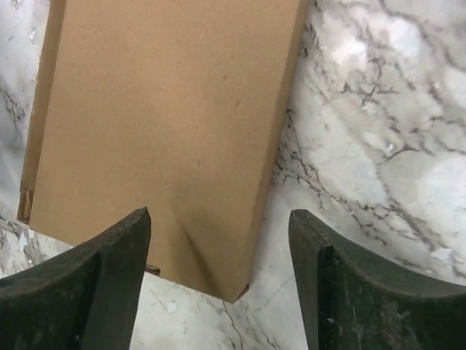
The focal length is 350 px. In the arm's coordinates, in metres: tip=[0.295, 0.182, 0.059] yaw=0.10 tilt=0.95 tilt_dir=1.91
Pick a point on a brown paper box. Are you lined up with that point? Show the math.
Brown paper box: pixel (169, 61)
Spot straight below the gripper: (229, 212)
Error right in the picture: about -0.031 m
Error up in the picture: about 0.073 m
Picture right, in the arm's axes = (cos(yaw), sin(yaw)) = (cos(0.10), sin(0.10)) = (0.995, 0.100)
Picture up, in the arm's axes = (-sin(yaw), cos(yaw)) = (-0.100, 0.995)
Move = error right * picture right + error up * picture up = -0.031 * (0.995, 0.100) + 0.073 * (-0.100, 0.995) = (-0.038, 0.070) m
Target = tip + move = (0.295, 0.182) + (-0.038, 0.070) = (0.257, 0.252) m
Distance to move = sqrt((-0.038)^2 + 0.070^2) = 0.080 m
Lined up (within 0.02 m)? 0.080 >= 0.02, so no
